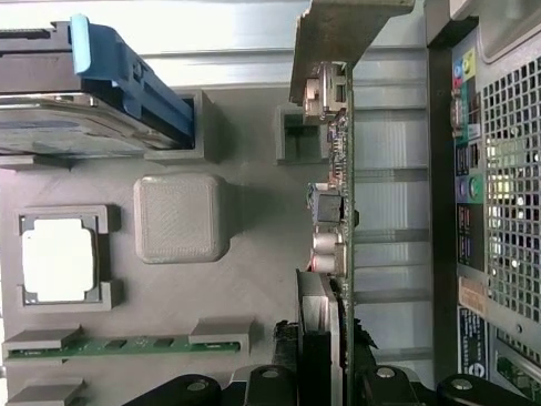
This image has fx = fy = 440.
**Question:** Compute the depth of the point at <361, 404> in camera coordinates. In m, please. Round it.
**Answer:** 0.11m.

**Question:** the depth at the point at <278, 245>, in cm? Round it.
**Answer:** 28cm.

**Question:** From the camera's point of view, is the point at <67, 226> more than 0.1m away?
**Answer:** Yep.

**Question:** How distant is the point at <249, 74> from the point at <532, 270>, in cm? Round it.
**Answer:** 20cm.

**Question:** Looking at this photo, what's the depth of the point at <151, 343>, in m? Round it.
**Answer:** 0.27m.

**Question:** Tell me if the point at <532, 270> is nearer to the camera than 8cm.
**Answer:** Nope.

